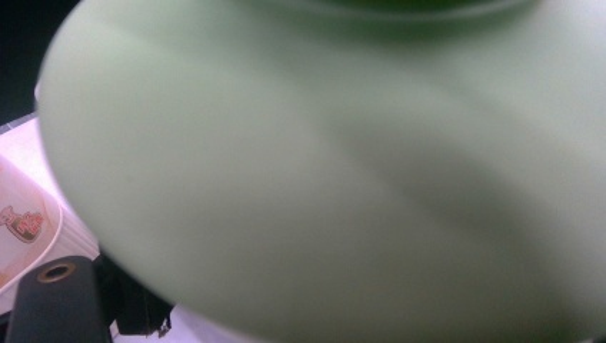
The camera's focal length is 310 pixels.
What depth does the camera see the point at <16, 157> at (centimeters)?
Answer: 31.9
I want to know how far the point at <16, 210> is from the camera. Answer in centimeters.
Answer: 12.9
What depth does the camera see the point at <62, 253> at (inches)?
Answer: 6.2
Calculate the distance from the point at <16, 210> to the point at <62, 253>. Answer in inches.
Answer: 1.5
